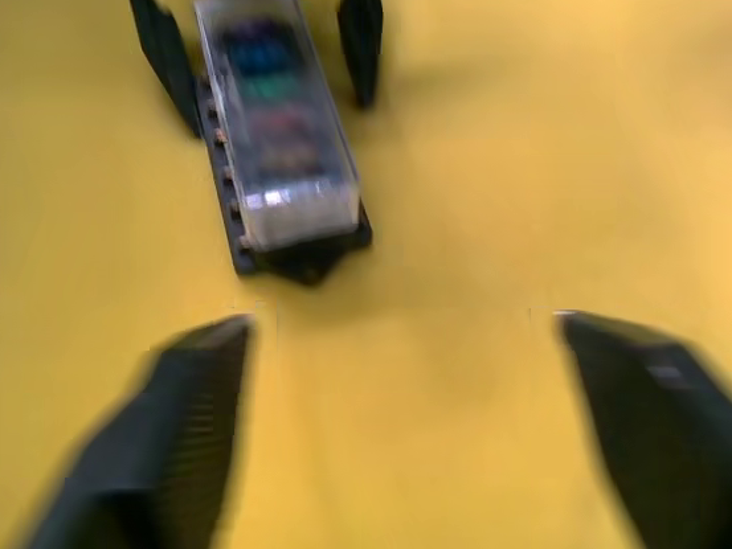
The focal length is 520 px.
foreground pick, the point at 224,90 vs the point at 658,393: point at 658,393
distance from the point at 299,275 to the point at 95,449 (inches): 5.1
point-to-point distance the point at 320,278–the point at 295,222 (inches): 1.1
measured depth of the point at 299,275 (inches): 7.4
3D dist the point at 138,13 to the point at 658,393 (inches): 9.0
